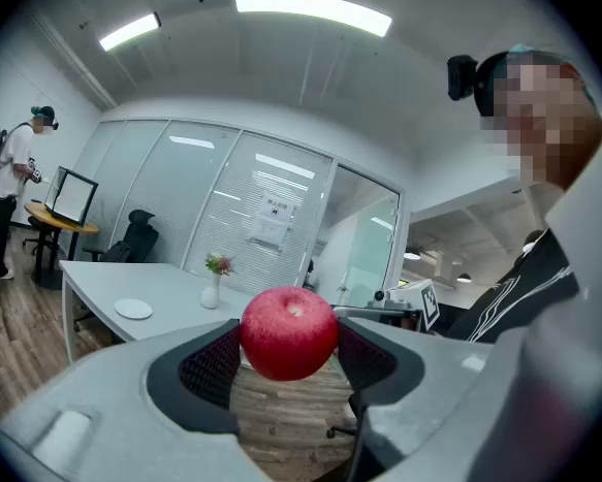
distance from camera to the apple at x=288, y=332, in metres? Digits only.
0.07
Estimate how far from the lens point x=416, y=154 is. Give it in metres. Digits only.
1.93
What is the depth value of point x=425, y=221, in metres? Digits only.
1.74
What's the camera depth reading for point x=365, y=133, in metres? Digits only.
1.81
